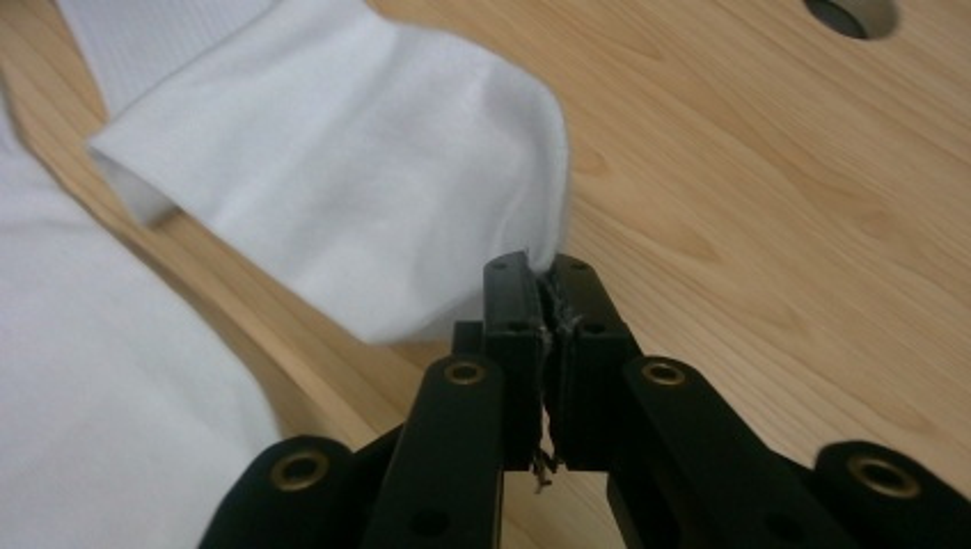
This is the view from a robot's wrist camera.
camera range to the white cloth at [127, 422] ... 13.2cm
